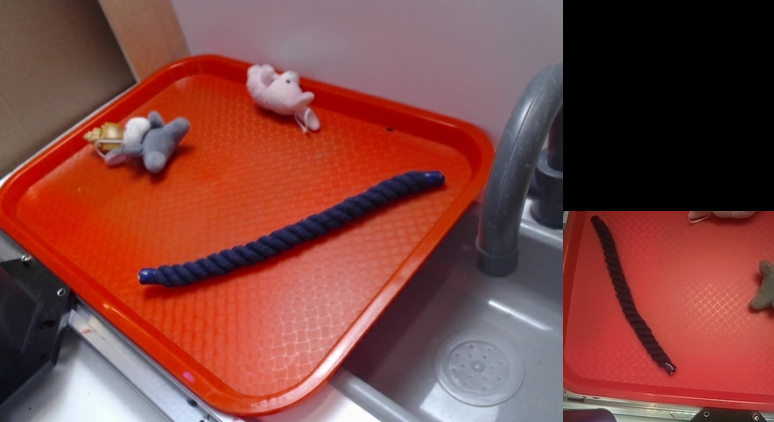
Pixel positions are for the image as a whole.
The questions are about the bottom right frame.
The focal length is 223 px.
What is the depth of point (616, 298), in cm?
30.1
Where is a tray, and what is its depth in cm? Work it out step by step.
Location: (708, 391)
Edge pixels: (701, 406), (716, 219)
Span in the image = √((716 − 701)² + (406 − 219)²) = 188 px
Actual span ≈ 25.7 cm
Depth = focal length × actual span / span in the image = 223 × 25.7 / 188 = 30.5 cm
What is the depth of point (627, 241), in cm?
30.8
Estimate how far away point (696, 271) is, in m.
0.303
